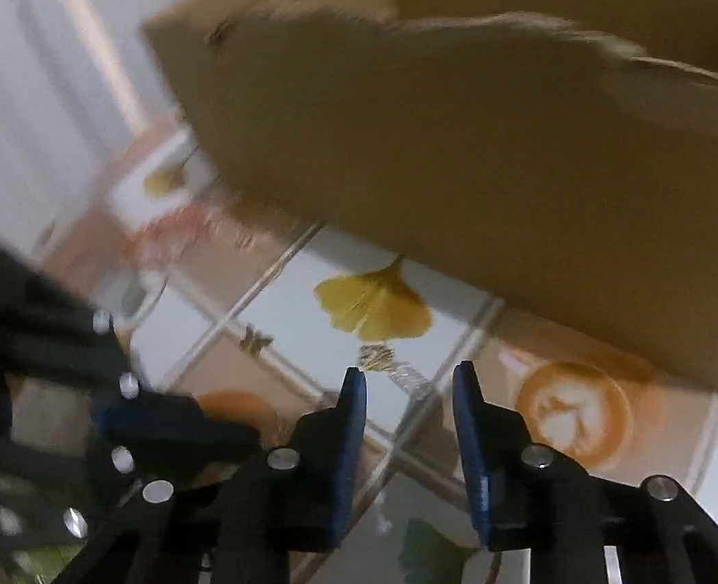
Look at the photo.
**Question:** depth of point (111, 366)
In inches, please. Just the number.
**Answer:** 5.1

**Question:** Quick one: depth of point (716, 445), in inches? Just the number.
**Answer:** 3.9

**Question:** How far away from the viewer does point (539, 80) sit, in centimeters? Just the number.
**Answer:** 7.5

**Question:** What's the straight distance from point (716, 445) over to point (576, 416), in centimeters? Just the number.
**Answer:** 5.7

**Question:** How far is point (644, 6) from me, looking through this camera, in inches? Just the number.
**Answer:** 6.8

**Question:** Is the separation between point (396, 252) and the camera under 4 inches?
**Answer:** no

